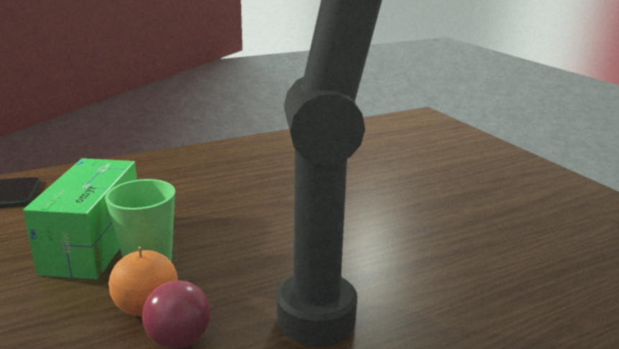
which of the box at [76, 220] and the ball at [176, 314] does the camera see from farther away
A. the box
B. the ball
A. the box

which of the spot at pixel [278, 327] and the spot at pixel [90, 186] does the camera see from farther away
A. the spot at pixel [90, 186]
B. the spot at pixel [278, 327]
A. the spot at pixel [90, 186]

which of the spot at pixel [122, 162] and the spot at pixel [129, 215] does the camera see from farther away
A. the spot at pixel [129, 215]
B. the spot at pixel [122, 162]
B. the spot at pixel [122, 162]

